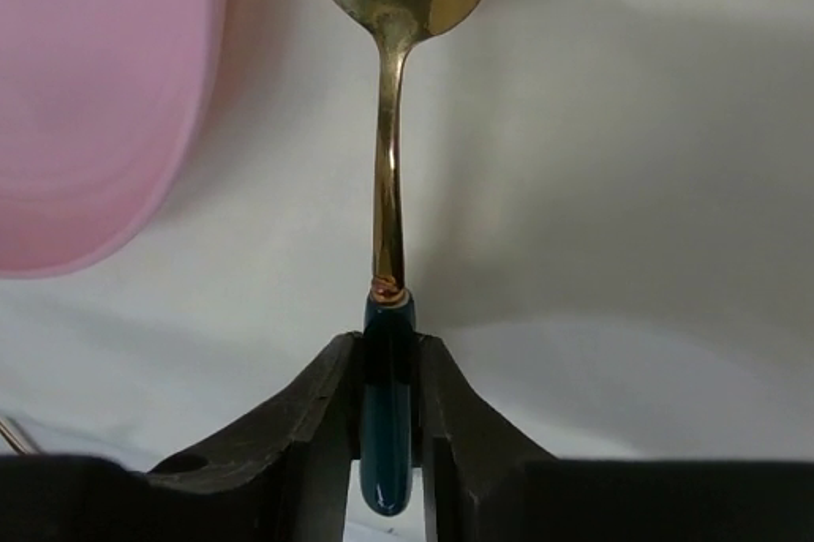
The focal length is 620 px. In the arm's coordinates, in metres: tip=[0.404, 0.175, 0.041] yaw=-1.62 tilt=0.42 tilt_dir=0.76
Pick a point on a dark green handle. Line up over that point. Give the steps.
Dark green handle: pixel (388, 433)
Where the gripper would land: (388, 349)
Gap right in the picture ~ 0.002 m
Gap up in the picture ~ -0.022 m
Picture right, in the arm's axes = (cos(yaw), sin(yaw)) = (cos(-1.62), sin(-1.62)) = (-0.049, -0.999)
Picture up, in the arm's axes = (-sin(yaw), cos(yaw)) = (0.999, -0.049)
Move = gap right * picture right + gap up * picture up = 0.002 * (-0.049, -0.999) + (-0.022) * (0.999, -0.049) = (-0.022, -0.001) m
New position = tip + move = (0.404, 0.175) + (-0.022, -0.001) = (0.382, 0.174) m
Distance to move = sqrt((-0.022)**2 + (-0.001)**2) = 0.022 m
Lined up already (within 0.02 m)? 0.022 >= 0.02, so no
